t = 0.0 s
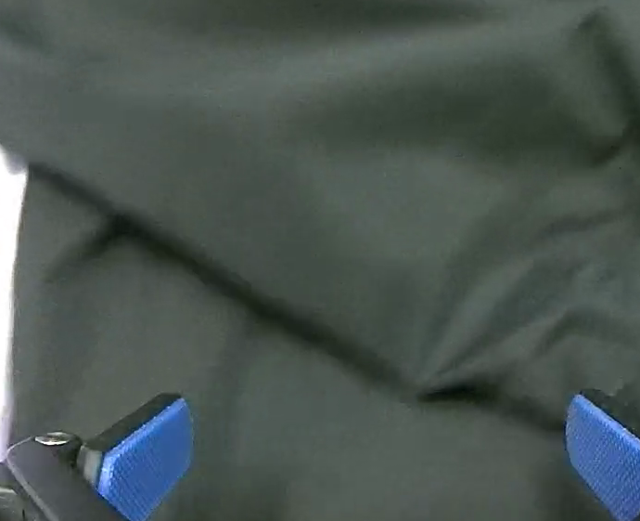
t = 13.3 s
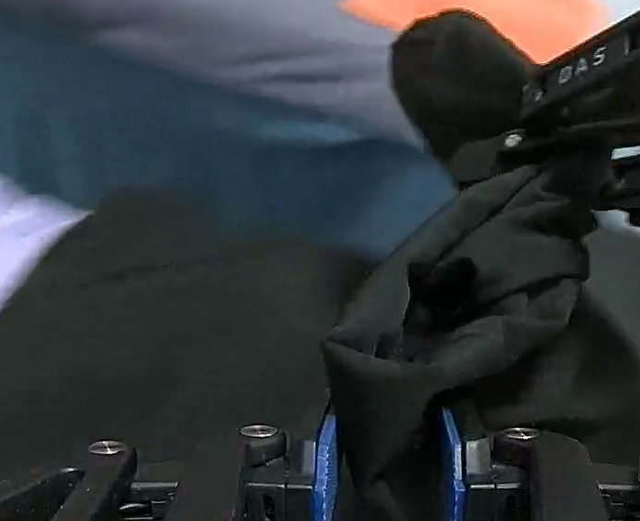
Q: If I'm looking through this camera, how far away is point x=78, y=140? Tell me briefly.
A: Approximately 87.9 centimetres.
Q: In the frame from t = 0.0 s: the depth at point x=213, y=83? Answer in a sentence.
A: I'd estimate 19.6 centimetres.
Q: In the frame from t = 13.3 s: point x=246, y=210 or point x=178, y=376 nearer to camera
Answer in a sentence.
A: Point x=178, y=376 sits closer.
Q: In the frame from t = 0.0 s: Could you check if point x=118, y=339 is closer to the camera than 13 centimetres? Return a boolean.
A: false
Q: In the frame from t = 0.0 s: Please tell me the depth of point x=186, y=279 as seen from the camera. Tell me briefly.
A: Estimated at 22.2 centimetres.
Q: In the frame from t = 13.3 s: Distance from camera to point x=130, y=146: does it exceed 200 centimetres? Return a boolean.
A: false
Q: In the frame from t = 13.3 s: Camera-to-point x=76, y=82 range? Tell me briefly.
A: 83.1 centimetres, roughly.
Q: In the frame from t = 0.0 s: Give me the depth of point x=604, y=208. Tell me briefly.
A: Maybe 18.9 centimetres.
